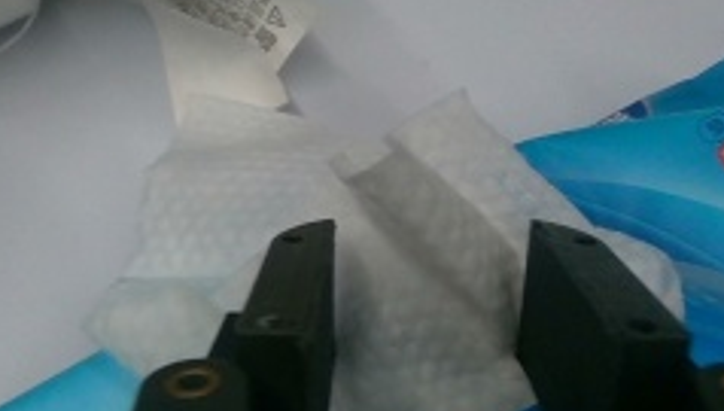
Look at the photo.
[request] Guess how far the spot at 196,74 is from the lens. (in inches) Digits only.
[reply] 7.7
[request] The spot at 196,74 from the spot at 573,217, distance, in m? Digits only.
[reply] 0.125
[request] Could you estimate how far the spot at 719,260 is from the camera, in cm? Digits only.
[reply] 12.5
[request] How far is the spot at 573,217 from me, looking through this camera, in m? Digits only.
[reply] 0.114
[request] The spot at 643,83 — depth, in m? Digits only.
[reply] 0.210
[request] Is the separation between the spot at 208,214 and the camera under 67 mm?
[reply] No
